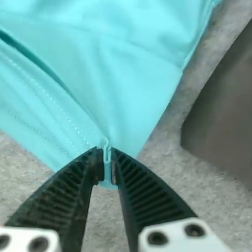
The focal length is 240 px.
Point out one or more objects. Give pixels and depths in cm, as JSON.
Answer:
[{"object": "dark olive shirt", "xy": [250, 105], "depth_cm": 17.0}, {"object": "teal shirt", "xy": [88, 63], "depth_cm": 15.3}]

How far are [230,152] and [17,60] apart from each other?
0.162m

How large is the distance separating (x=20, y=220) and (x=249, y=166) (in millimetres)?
168

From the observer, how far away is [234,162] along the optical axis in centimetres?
18.3

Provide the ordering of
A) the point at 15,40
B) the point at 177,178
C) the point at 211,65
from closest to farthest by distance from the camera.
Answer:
the point at 15,40
the point at 211,65
the point at 177,178

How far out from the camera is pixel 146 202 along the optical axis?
0.304 feet

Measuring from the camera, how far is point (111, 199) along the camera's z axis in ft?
0.677

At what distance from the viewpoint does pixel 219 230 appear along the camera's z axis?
23.0 cm

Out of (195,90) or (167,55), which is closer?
(167,55)

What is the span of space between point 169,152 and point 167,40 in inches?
3.50

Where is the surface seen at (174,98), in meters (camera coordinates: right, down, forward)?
(0.037, -0.021, 0.181)

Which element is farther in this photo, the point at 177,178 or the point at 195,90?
the point at 177,178

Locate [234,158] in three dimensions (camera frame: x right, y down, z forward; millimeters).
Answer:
(81, 24, 182)

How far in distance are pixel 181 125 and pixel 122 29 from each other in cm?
8.5

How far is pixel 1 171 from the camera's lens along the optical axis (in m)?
0.188

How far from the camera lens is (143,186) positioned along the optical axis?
0.333 ft

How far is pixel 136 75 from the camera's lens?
0.511 ft

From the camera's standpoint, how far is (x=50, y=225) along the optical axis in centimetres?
8.1
